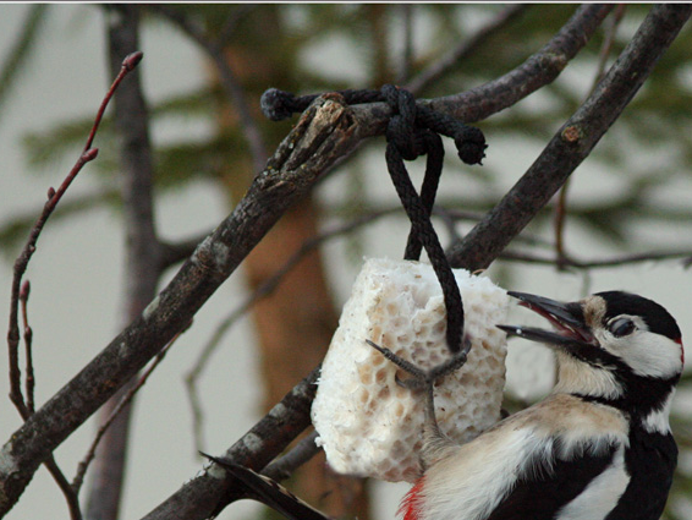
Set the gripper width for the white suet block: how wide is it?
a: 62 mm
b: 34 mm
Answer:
a
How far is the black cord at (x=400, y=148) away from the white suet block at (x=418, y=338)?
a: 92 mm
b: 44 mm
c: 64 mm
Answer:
c
